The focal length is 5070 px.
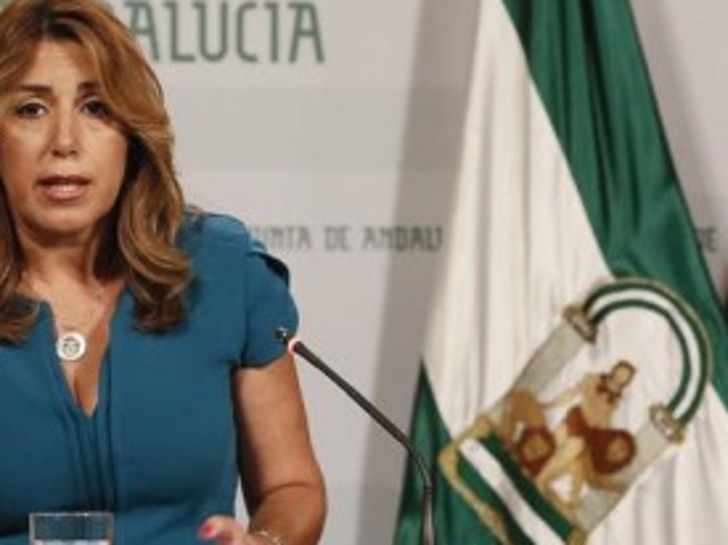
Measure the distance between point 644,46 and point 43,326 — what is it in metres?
5.62

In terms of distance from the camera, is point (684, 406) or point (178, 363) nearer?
point (178, 363)

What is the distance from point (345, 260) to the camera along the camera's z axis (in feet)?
35.8

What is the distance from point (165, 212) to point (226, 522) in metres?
0.65

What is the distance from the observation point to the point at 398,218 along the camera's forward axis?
10.9 m

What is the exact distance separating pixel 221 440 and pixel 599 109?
4898 millimetres

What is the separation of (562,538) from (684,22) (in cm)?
130

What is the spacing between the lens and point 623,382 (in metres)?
10.3

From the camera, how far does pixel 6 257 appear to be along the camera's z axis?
5538 millimetres

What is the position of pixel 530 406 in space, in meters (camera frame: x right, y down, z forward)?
(0.34, 0.27, 10.31)

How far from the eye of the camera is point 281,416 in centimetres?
580

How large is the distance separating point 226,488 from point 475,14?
532 cm

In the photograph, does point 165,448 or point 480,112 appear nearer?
point 165,448

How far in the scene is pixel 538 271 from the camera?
1038cm

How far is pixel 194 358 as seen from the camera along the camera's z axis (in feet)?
18.3

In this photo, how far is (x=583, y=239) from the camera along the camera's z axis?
34.1 ft

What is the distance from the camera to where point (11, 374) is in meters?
5.45

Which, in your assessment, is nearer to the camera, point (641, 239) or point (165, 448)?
point (165, 448)

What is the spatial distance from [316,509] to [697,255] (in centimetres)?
468

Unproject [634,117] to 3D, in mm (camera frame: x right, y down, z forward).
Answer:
(552, -317, 10368)

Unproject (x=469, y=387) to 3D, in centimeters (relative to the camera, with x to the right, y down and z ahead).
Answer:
(22, 23, 1032)
